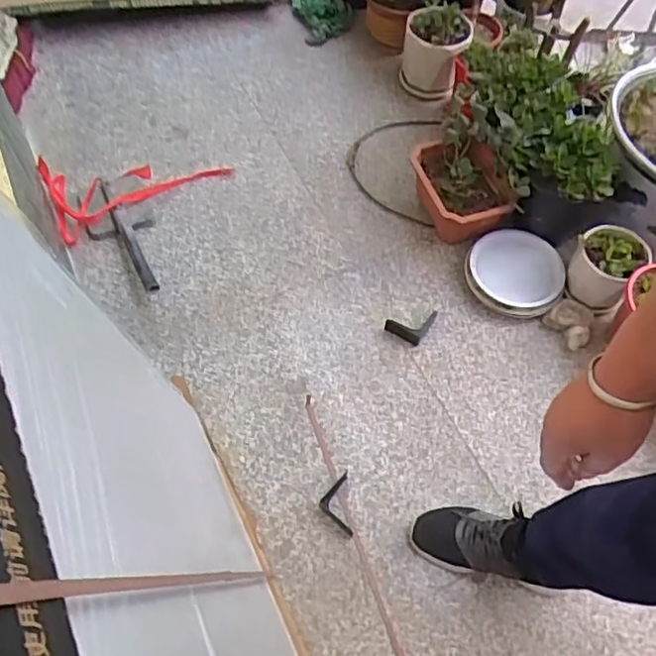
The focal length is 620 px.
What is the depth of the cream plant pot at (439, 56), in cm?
154.9
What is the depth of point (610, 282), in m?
1.183
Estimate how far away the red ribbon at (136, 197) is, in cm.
139.9
